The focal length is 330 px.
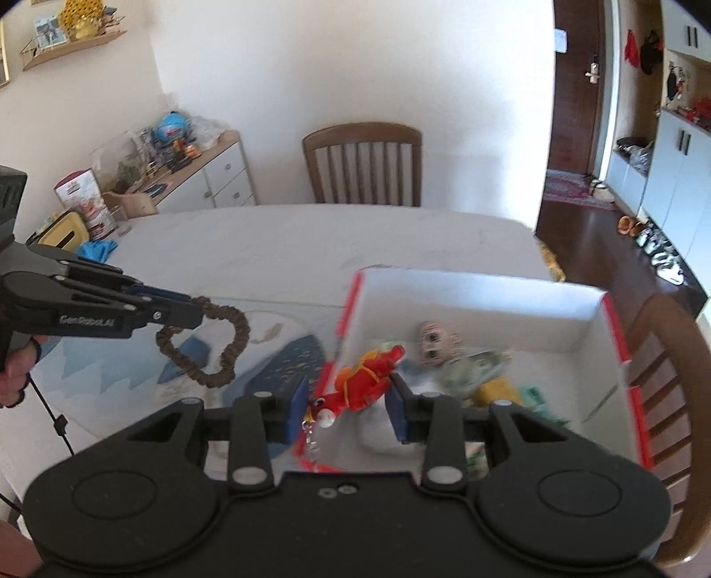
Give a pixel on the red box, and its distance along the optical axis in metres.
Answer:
(489, 307), 0.341 metres

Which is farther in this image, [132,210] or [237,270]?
[132,210]

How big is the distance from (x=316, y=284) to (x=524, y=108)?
1.088 metres

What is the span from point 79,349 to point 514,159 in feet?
4.882

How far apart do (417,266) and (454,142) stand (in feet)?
2.910

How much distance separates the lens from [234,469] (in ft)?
0.192

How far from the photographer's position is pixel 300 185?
139.6 centimetres

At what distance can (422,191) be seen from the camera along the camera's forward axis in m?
1.312

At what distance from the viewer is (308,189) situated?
1.407 meters

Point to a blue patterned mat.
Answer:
(285, 356)

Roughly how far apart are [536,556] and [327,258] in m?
0.539

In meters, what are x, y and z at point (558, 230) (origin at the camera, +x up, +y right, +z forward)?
(0.491, 1.381, 1.833)

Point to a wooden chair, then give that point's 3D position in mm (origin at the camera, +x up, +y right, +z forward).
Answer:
(362, 165), at (549, 52, 1223)

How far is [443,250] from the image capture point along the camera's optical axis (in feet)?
1.757

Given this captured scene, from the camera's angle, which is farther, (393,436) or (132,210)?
(132,210)

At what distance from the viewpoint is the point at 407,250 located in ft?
1.797

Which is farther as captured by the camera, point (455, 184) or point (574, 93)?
point (574, 93)

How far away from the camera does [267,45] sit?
958 millimetres

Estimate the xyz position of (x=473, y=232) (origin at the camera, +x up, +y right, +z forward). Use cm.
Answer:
(13.3, 22.7, 56.8)

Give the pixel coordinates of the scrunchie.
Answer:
(222, 351)

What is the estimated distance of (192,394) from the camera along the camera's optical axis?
0.386m
